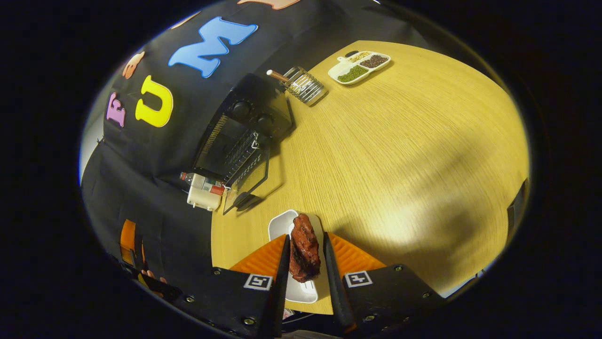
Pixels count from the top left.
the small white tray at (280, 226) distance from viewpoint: 21.9 centimetres
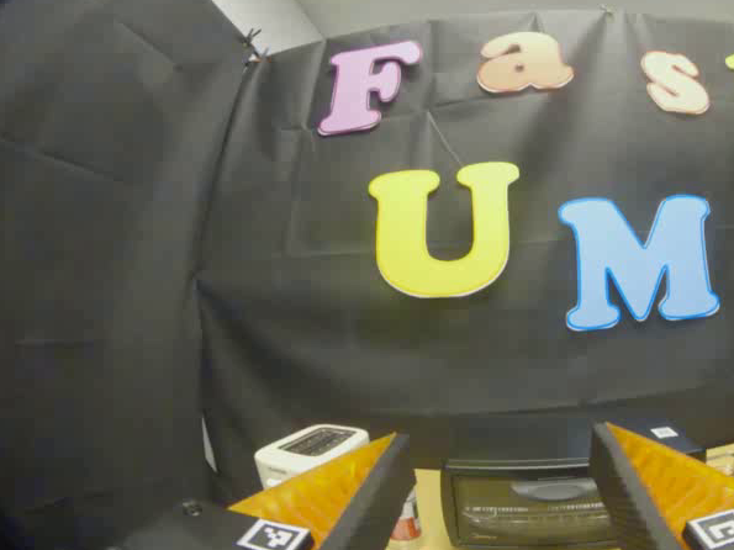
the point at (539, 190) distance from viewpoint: 81.6 centimetres
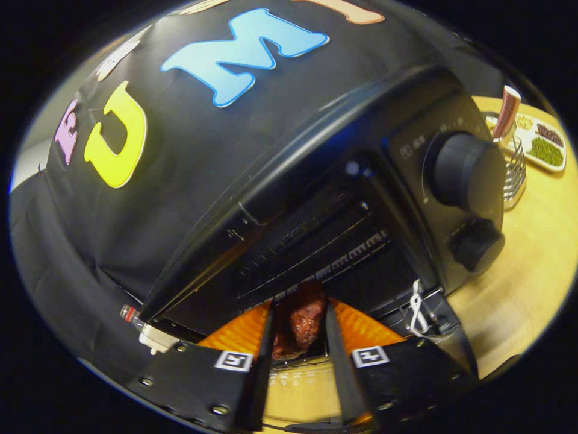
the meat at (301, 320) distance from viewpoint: 11.5 centimetres
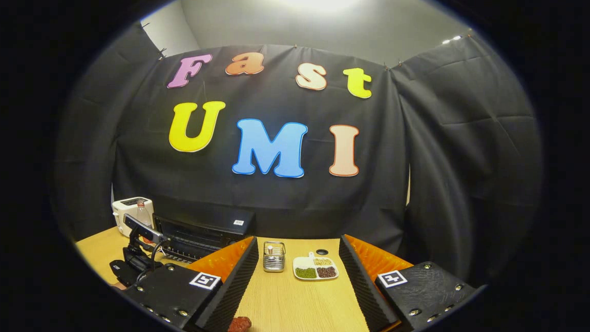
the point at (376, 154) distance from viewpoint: 78.6 centimetres
